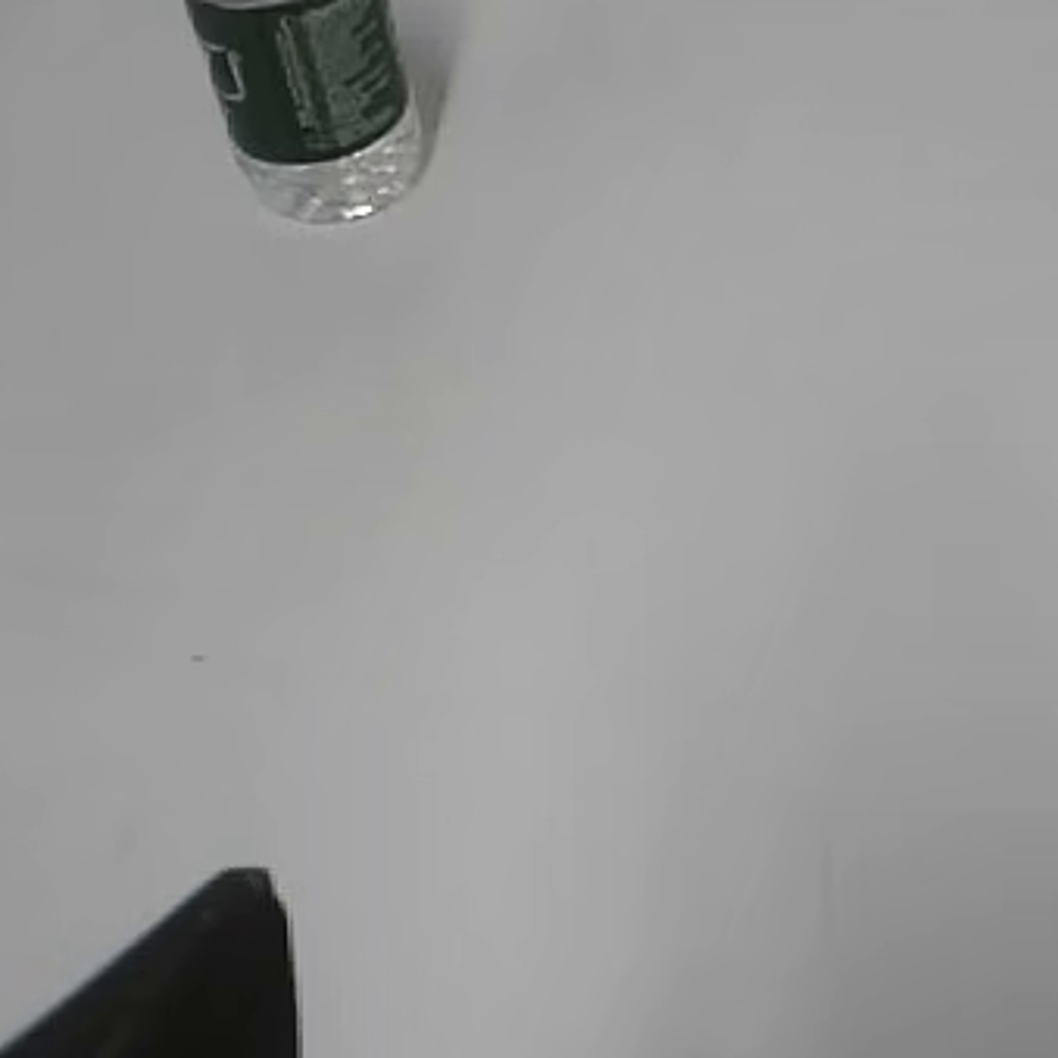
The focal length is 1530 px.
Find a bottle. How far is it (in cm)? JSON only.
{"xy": [288, 14], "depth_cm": 43.7}
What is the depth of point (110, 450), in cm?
44.3
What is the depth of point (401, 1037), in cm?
34.0
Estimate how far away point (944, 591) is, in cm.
40.8
